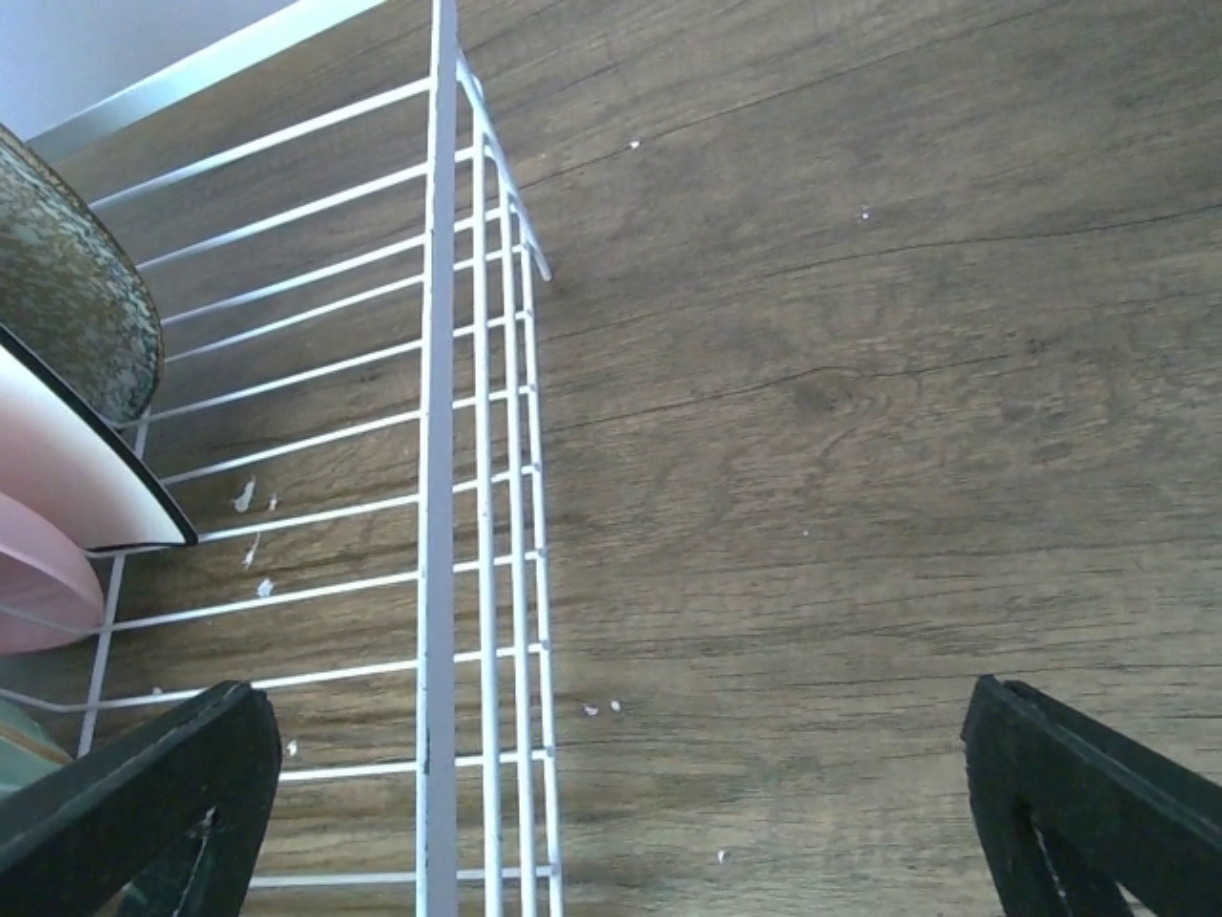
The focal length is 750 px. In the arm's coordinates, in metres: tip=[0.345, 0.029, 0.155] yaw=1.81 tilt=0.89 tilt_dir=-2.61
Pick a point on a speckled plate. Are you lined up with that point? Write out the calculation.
Speckled plate: at (73, 295)
Where the gripper would land if lowered vertically: (779, 754)
Gap right in the image ≈ -0.218 m
Gap up in the image ≈ 0.148 m
Image right, in the arm's axes = (cos(yaw), sin(yaw)) = (cos(1.81), sin(1.81)) = (-0.237, 0.972)
Image up, in the arm's axes = (-sin(yaw), cos(yaw)) = (-0.972, -0.237)
Move = gap right × image right + gap up × image up = -0.218 × (-0.237, 0.972) + 0.148 × (-0.972, -0.237) = (-0.092, -0.247) m
New position = tip + move = (0.345, 0.029) + (-0.092, -0.247) = (0.253, -0.218) m
Distance to move = √((-0.092)² + (-0.247)²) = 0.264 m
Lined up (within 0.02 m)? 0.264 ≥ 0.02, so no
